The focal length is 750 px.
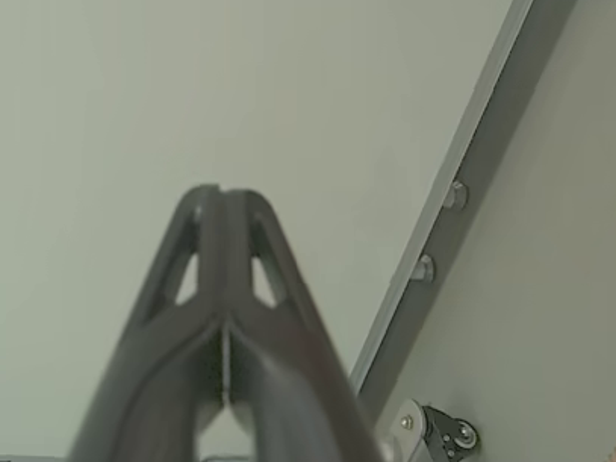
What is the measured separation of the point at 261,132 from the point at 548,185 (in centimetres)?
28.8

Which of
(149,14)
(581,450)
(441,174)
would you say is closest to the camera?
(149,14)

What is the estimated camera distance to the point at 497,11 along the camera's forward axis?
715 millimetres

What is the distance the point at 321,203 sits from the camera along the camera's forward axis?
2.610 feet

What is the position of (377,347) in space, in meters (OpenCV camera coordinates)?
(0.082, 0.140, 0.947)

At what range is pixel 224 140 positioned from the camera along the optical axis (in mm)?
721

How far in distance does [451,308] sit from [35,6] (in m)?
0.574

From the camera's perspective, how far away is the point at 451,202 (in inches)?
34.46

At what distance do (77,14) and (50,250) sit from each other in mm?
255

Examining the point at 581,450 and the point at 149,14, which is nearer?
the point at 149,14

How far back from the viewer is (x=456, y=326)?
899 mm

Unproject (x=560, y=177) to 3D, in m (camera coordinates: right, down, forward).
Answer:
(0.241, -0.053, 0.756)

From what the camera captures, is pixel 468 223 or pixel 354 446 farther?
pixel 468 223

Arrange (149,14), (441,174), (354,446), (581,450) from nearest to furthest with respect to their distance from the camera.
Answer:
(354,446) → (149,14) → (581,450) → (441,174)

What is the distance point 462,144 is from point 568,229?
0.132 meters

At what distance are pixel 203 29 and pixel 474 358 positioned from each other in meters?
0.468

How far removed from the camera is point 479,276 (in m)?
0.867

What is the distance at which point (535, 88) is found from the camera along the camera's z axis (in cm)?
80.0

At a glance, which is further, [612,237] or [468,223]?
[468,223]

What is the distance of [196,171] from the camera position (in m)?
0.732

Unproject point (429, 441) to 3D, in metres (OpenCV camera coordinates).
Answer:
(0.125, 0.221, 0.843)

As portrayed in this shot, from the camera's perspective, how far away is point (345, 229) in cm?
82.4

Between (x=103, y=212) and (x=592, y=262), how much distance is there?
0.457 m
